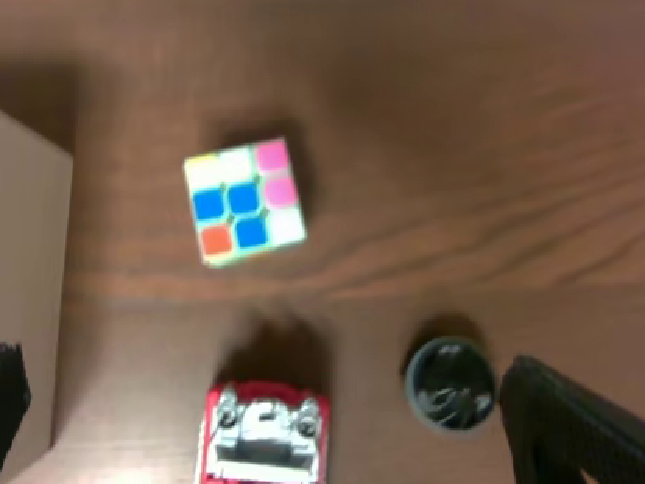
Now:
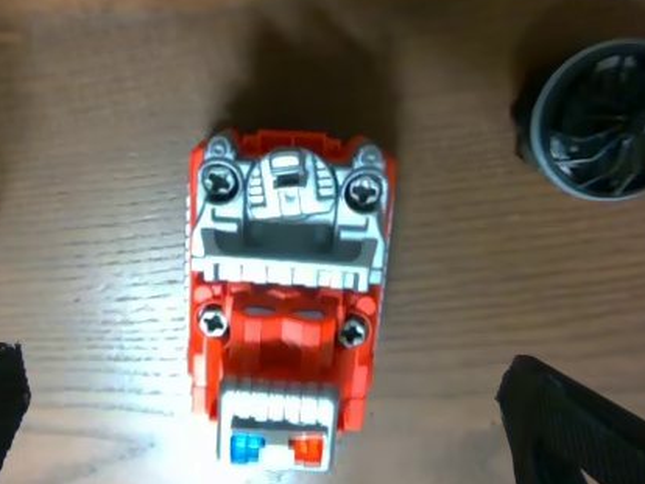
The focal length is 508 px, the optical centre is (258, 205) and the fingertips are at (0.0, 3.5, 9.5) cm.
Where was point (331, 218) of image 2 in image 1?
[288, 440]
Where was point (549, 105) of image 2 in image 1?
[415, 371]
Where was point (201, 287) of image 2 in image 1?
[210, 482]
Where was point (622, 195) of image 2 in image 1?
[463, 430]
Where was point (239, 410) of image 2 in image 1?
out of view
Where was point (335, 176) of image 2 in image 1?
[292, 415]
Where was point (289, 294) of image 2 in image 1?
out of view
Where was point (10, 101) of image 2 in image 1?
[88, 349]
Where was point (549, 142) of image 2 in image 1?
[418, 394]
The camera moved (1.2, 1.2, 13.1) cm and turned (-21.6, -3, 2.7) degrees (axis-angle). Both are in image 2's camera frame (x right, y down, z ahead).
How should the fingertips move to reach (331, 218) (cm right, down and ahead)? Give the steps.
In image 1: (288, 440)
Lens distortion: small, but the parallax is too slight for a reliable depth
Estimated depth ≈ 13.9 cm
Right of the camera = (x - centre x) × depth / focal length = (331 - 258) × 13.9 / 508 = 2.0 cm
Down from the camera = (y - centre y) × depth / focal length = (218 - 205) × 13.9 / 508 = 0.4 cm
Offset = (right, down, depth) - fingertips = (2.0, 0.4, 13.9) - (0.0, 3.5, 9.5) = (2.0, -3.1, 4.4) cm
Between the fingers? no
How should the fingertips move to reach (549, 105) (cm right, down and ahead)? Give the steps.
In image 1: (415, 371)
Lens distortion: small
Corrected for the turn = (415, 371) rotated by (21.6, 3, -2.7) degrees = (440, 167)
Parallax in x = 440 - 549 = -109 px
Pixels from centre = 440 - 258 = 182 px
Depth = (focal length × move right - pixels from centre × move ahead) / parallax = (508 × 1.2 - 182 × 13.1) / (-109) = (609.6 - 2384.2) / (-109) = -1774.6 / (-109) = 16.3 cm
Right of the camera = (x - centre x) × depth / focal length = (549 - 258) × 16.3 / 508 = 9.3 cm
Down from the camera = (y - centre y) × depth / focal length = (105 - 205) × 16.3 / 508 = -3.2 cm
Offset = (right, down, depth) - fingertips = (9.3, -3.2, 16.3) - (0.0, 3.5, 9.5) = (9.3, -6.7, 6.8) cm
Between the fingers? no
